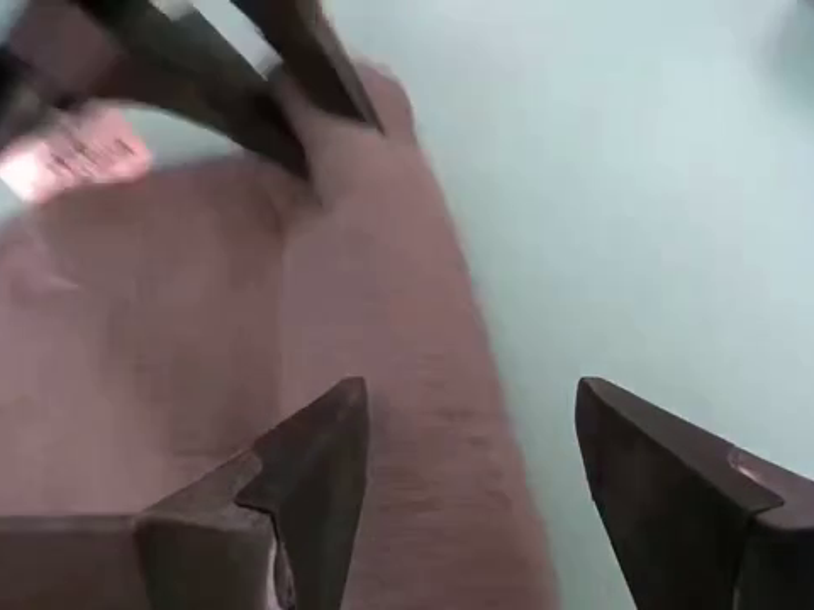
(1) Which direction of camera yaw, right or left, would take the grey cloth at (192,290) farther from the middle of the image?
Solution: right
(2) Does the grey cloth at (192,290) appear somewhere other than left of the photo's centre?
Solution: no
